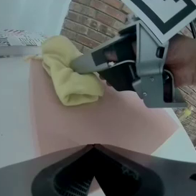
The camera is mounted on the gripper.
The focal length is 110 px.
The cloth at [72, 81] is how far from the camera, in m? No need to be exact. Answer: 0.16
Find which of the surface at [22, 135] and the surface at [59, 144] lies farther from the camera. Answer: surface at [22, 135]
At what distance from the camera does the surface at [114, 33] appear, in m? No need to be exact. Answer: 0.63
